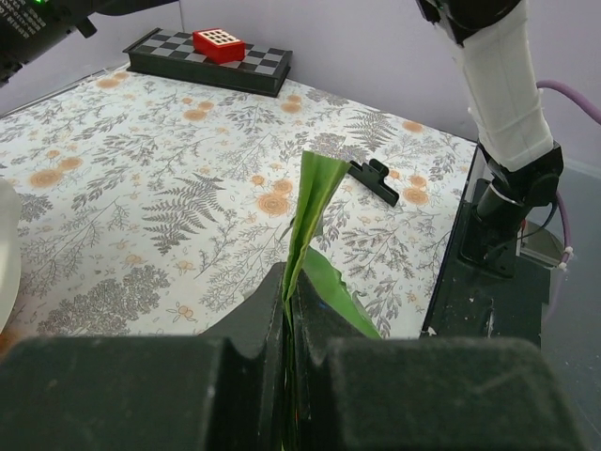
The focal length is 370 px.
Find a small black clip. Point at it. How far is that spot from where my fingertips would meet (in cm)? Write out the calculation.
Where the fingertips would meet: at (289, 273), depth ≈ 14.9 cm
Small black clip: at (372, 174), depth ≈ 53.7 cm
Forward = object depth − fingertip depth = 53.7 − 14.9 = 38.8 cm
Right of the fingertips ≈ 11.7 cm
Down from the fingertips ≈ -9.8 cm
Straight-line distance = √(forward² + right² + down²) = √(38.8² + 11.7² + (-9.8)²) = 41.7 cm
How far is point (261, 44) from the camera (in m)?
0.836
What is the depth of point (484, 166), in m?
0.647
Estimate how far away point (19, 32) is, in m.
0.230
